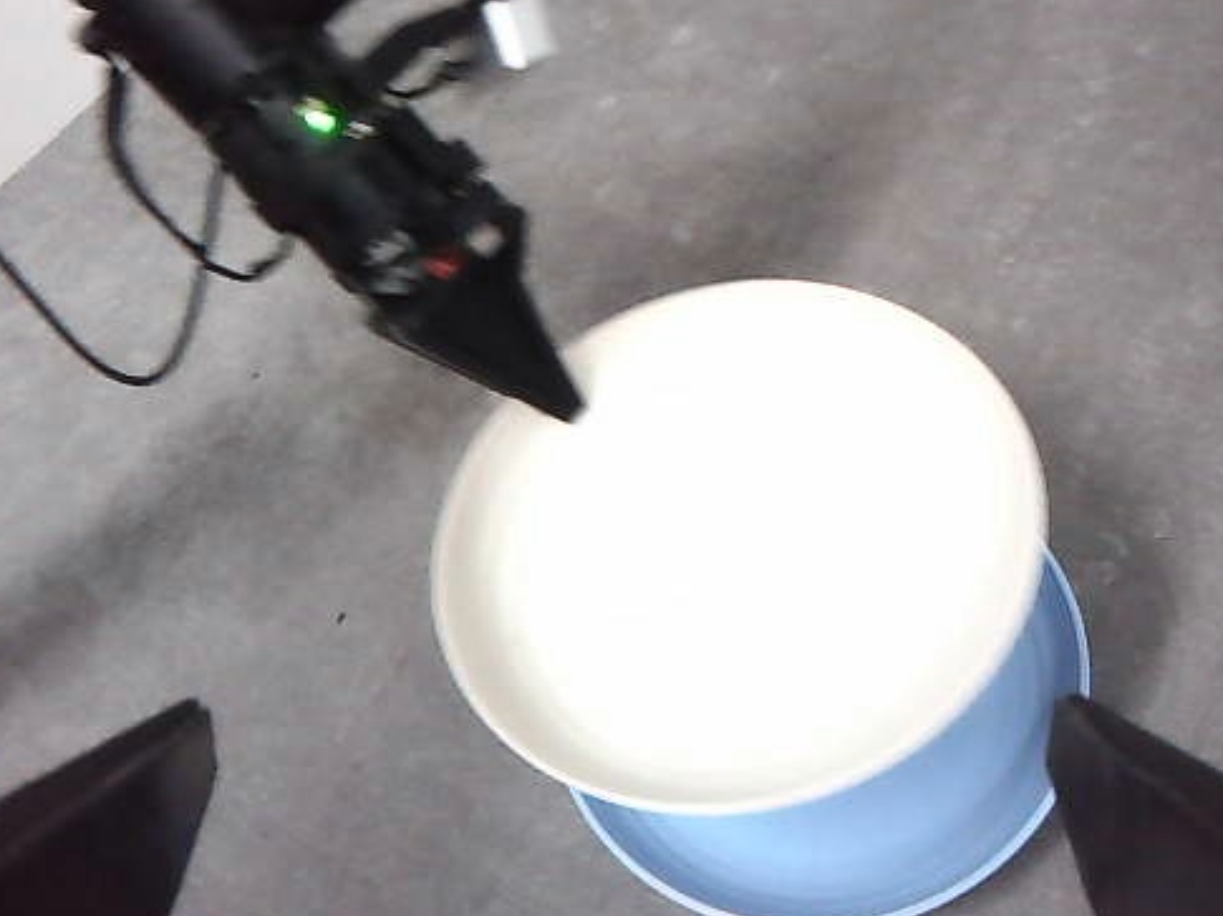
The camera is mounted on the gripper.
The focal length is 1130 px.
- Would a ruler show the white plate at 719,591 as wider than 43 centimeters? Answer yes or no.
- no
- the depth at the blue plate at 866,856?
- The depth is 39.8 centimeters.
- Looking at this photo, what's the depth of the white plate at 719,591?
- 37.0 centimeters or so.
